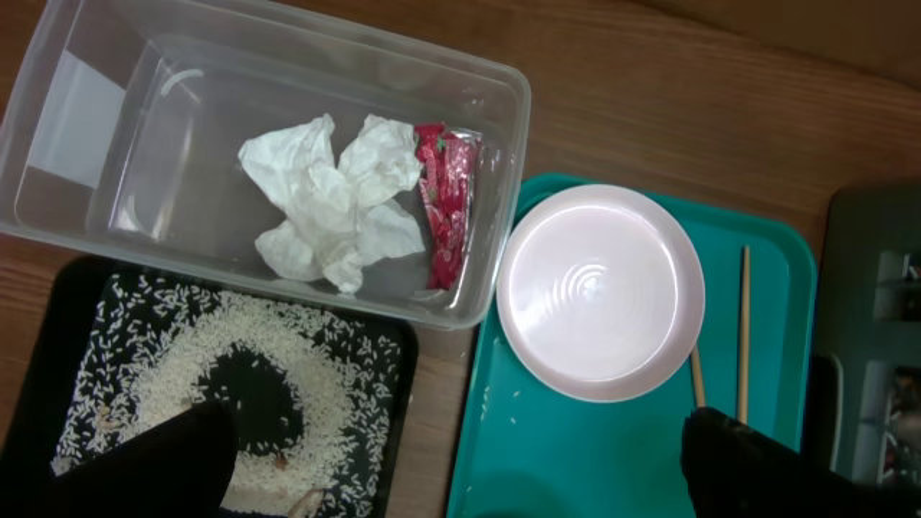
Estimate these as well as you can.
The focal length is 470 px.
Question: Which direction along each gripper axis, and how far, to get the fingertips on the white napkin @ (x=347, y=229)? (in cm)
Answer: The TCP reaches the white napkin @ (x=347, y=229) after a tool-frame translation of 8.8 centimetres left, 6.5 centimetres down and 26.4 centimetres forward.

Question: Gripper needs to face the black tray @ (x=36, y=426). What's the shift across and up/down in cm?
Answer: Lining the jaws up with the black tray @ (x=36, y=426) requires a translation of 32.2 centimetres left and 19.5 centimetres down.

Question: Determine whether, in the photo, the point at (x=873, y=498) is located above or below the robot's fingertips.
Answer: The point at (x=873, y=498) appears below the robot's fingertips in the photo.

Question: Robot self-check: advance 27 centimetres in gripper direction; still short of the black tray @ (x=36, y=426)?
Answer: No

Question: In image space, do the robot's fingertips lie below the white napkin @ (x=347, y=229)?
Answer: Yes.

